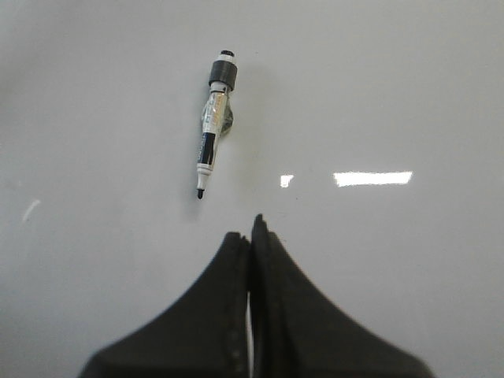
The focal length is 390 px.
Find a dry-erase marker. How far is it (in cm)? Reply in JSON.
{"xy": [213, 127], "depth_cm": 34.5}
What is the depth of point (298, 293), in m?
0.09
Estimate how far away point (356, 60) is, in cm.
37.6
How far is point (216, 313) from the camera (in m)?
0.07
